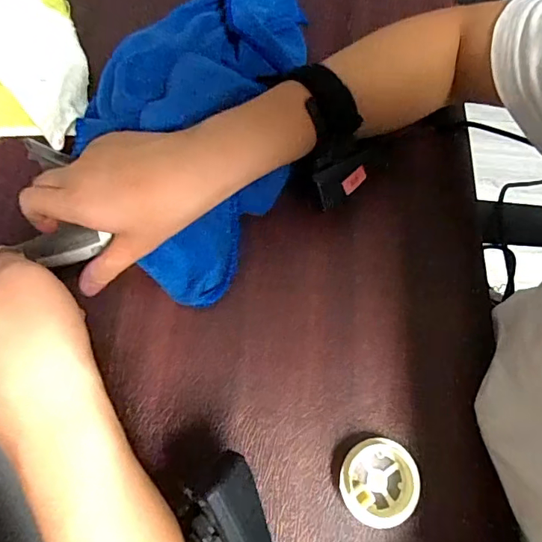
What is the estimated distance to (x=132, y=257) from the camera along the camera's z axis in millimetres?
326

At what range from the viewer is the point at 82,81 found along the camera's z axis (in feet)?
1.36

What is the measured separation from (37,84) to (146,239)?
0.710 ft

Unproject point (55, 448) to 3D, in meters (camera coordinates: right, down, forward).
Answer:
(-0.082, 0.068, 0.198)

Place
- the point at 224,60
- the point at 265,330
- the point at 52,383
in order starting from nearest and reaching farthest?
the point at 52,383
the point at 265,330
the point at 224,60

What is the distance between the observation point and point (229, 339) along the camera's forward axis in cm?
34.5

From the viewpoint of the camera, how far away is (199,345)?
34.5cm

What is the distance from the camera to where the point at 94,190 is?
0.30 m

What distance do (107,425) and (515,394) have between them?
221mm

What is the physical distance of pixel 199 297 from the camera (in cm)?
34.9

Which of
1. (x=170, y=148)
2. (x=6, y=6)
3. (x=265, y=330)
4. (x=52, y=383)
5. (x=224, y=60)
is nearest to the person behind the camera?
(x=52, y=383)

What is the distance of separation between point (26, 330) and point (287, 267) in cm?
19.0

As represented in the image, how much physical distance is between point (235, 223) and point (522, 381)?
0.715ft

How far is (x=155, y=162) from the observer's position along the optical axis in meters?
0.30

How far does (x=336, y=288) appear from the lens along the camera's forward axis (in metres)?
0.35

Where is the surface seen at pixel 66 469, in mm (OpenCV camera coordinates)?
(-77, 75, 197)

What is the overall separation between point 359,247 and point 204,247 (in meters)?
0.12

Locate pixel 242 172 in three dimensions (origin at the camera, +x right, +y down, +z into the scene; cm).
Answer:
(-1.7, -6.5, 30.7)

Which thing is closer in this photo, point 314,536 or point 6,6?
point 314,536

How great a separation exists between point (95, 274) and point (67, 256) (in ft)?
0.10

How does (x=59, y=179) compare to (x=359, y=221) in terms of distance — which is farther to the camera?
(x=359, y=221)

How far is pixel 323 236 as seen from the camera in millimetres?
359
